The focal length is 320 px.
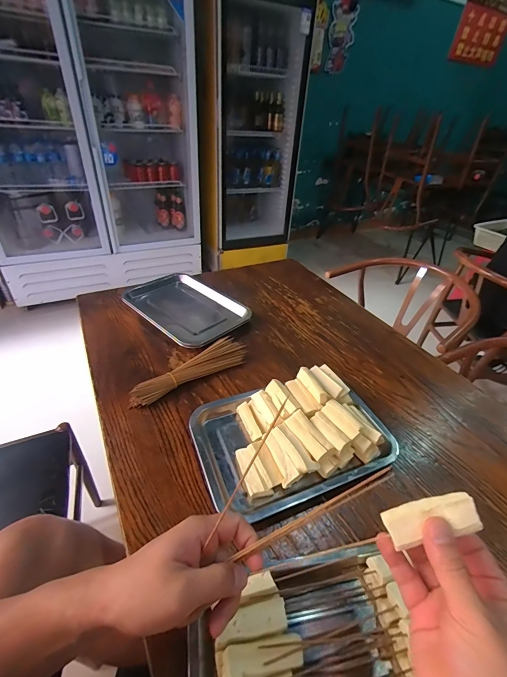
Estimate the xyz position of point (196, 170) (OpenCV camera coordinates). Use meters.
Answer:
(-0.371, -1.083, 2.048)

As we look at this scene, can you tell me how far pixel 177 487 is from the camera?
0.456 meters

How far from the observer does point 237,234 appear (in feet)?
7.330

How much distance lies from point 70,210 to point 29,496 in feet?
4.987

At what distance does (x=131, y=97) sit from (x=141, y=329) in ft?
5.191

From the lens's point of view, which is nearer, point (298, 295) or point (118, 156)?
point (298, 295)

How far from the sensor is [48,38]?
5.489 feet

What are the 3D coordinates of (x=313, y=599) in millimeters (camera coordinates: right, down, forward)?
(70, 300, 366)

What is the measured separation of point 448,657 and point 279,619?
0.177 m

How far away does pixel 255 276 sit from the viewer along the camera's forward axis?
1060 millimetres

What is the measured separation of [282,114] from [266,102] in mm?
141

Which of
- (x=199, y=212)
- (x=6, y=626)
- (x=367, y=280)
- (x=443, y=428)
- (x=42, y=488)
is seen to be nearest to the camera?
(x=6, y=626)

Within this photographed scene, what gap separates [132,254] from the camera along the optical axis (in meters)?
1.924

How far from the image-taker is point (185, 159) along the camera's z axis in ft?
6.561

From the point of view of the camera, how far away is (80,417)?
70.38 inches

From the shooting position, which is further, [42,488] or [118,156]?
[118,156]

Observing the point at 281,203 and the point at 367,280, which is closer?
the point at 281,203

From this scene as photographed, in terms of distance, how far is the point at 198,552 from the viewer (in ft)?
0.887

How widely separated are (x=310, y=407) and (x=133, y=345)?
0.410 meters

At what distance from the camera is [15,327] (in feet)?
5.843

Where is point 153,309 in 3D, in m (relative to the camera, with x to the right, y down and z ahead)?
(-0.277, -0.079, 0.872)

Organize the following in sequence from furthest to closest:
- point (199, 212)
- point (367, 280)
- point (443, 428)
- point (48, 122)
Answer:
point (367, 280) → point (199, 212) → point (48, 122) → point (443, 428)

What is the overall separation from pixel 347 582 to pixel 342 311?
0.620 m
